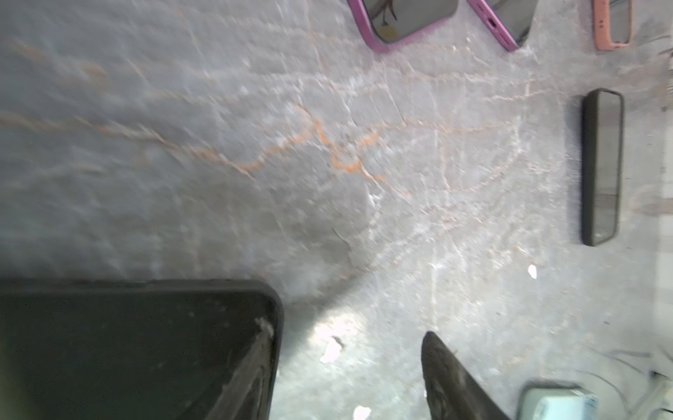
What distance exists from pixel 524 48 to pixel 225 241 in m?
0.247

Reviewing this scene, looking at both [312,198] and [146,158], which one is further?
[312,198]

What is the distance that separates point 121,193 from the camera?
0.251ft

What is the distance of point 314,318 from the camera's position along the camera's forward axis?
0.360ft

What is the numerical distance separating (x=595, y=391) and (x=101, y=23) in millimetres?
505

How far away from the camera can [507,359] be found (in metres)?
0.188

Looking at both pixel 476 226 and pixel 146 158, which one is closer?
pixel 146 158

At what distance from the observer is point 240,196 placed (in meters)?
0.093

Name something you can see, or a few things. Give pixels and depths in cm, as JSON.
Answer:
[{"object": "matte black phone case", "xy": [593, 168], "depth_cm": 23.6}]

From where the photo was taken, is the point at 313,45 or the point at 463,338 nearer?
the point at 313,45

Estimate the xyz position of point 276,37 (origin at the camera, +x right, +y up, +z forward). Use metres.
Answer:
(-0.028, 0.066, 0.097)

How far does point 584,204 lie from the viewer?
24.2cm

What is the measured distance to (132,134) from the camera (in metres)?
0.077

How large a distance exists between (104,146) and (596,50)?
1.348ft

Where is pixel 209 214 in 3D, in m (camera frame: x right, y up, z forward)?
(-0.051, -0.002, 0.088)

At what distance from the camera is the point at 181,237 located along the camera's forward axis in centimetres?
8.5

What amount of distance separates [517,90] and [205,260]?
23.3 centimetres

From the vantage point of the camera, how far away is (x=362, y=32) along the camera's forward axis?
0.115 metres
